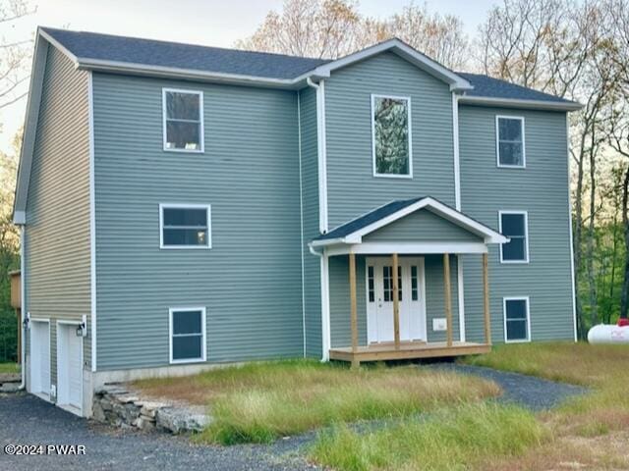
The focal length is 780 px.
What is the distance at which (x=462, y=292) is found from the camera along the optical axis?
1762cm

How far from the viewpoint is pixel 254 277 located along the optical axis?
16.6 meters

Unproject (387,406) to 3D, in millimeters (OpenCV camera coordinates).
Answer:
(1013, 2374, 10742)

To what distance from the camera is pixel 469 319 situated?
18.4 metres

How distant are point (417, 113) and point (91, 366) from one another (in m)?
8.78

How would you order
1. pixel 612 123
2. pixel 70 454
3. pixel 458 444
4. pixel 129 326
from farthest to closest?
pixel 612 123
pixel 129 326
pixel 70 454
pixel 458 444

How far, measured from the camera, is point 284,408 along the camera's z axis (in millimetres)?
10375

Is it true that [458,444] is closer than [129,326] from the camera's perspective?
Yes

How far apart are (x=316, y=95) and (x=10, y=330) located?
58.7 ft

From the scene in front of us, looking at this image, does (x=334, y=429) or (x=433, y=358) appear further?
(x=433, y=358)

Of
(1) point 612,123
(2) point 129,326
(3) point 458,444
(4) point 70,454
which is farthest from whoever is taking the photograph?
(1) point 612,123

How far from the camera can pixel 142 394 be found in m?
13.4

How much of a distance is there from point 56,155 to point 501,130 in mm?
10775

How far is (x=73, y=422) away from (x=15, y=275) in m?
9.24

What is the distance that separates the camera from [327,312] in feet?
53.3

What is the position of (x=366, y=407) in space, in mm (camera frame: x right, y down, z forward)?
(711, 2377, 10695)

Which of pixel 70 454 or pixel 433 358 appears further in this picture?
pixel 433 358

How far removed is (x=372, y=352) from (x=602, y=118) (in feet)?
57.0

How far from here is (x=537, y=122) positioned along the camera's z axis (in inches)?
782

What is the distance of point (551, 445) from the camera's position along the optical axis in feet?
27.1

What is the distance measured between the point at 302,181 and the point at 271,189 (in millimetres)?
756

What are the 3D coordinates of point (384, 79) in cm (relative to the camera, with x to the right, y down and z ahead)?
(156, -345, 1719)

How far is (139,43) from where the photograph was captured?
17.9 meters
